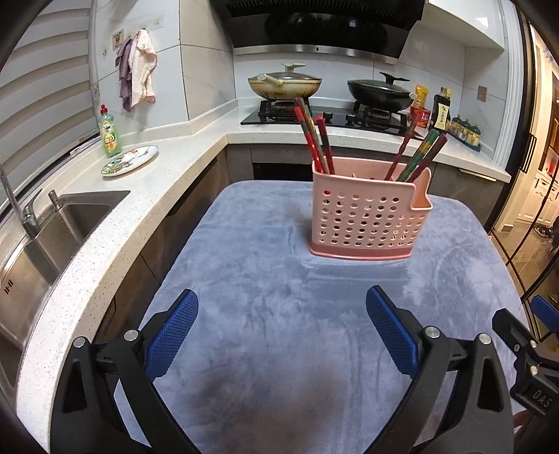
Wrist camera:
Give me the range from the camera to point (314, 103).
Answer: 1.053m
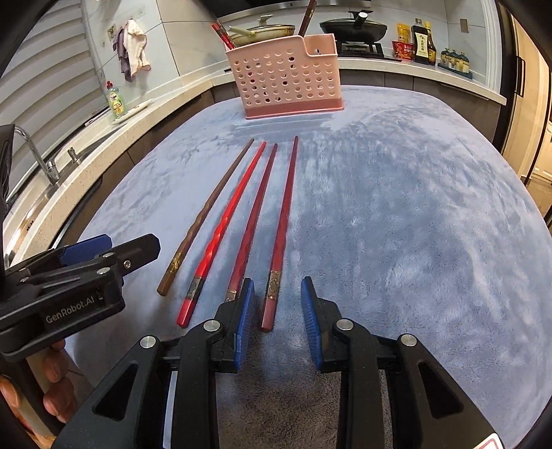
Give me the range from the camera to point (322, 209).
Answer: 0.173m
